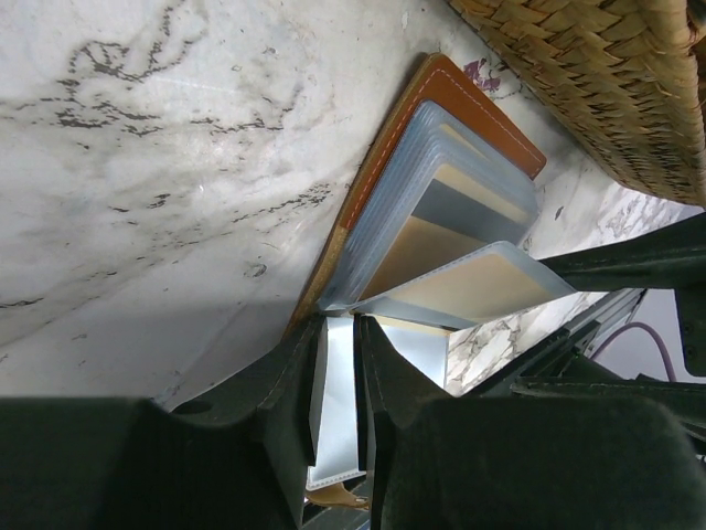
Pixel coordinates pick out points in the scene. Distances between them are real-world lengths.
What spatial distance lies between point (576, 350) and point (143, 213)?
0.502 m

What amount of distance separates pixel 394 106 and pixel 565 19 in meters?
0.050

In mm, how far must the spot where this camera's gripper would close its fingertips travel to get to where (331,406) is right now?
52

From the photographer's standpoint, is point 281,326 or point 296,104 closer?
point 296,104

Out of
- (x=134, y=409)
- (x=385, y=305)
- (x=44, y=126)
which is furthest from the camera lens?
(x=385, y=305)

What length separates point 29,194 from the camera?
78 mm

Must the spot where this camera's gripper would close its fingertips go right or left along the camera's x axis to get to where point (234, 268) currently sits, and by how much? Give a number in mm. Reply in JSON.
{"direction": "left", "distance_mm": 27}

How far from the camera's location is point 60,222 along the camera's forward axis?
0.274 feet

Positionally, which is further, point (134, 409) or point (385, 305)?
point (385, 305)

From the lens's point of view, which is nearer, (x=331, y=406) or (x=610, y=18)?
(x=610, y=18)

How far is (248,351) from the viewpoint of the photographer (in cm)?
13.8

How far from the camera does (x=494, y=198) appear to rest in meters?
0.162

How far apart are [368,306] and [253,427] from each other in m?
0.092

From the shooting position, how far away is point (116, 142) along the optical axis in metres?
0.083

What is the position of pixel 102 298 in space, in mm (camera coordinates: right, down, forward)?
(-58, 6, 97)

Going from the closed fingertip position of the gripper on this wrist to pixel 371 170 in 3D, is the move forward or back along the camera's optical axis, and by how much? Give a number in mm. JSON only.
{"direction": "back", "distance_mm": 19}

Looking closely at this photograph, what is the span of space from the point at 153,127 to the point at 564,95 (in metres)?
0.130

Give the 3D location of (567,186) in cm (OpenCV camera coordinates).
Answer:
(12.5, -5.0, 25.5)

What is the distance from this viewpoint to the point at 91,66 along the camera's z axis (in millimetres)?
75

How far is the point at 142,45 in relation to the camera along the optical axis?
0.078 metres

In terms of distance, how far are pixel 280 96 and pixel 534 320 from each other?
30.7 cm

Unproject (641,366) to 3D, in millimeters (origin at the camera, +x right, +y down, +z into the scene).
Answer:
(460, 154, 691)

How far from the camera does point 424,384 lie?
0.085m

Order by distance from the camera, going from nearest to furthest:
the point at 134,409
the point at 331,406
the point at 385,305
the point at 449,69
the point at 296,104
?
the point at 134,409, the point at 296,104, the point at 449,69, the point at 385,305, the point at 331,406

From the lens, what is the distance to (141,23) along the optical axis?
0.077m

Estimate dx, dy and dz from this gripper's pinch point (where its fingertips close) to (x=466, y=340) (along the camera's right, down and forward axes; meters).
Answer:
(0.073, 0.024, 0.115)

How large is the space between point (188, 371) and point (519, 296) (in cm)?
11.9
